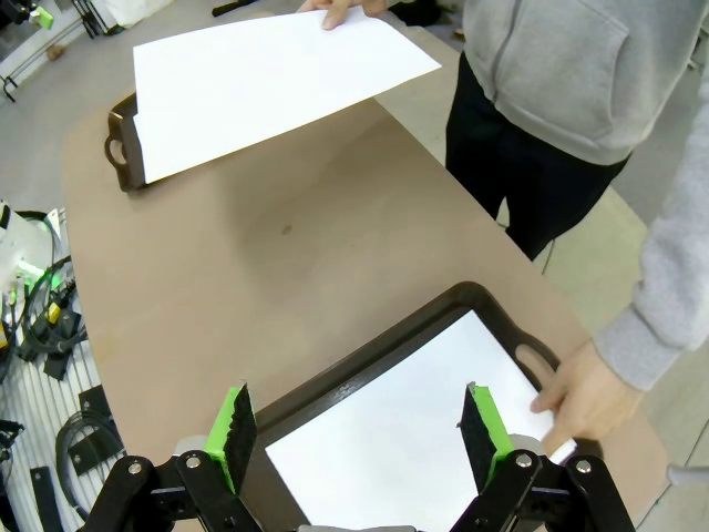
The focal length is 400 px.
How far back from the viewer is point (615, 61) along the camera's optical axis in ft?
1.085

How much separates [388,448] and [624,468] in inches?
11.81

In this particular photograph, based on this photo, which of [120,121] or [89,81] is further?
[89,81]

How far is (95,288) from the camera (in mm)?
551

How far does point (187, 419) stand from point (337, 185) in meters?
0.382

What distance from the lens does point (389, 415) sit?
0.434 metres

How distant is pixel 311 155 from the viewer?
59.5 centimetres

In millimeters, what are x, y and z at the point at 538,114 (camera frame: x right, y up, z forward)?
(253, 226, 491)

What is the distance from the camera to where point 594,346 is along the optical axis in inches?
13.42

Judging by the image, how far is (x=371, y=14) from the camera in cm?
43.7

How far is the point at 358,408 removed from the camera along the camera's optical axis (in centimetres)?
44.1

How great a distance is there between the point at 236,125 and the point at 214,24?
2749mm

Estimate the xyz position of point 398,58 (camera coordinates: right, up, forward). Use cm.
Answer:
(4.5, 24.8, 40.8)

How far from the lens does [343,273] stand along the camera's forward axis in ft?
1.684

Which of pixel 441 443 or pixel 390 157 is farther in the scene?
pixel 390 157

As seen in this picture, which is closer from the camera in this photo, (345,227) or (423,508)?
(423,508)

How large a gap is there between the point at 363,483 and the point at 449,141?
679 millimetres

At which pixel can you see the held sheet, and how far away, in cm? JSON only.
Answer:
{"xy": [256, 78], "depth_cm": 36.2}
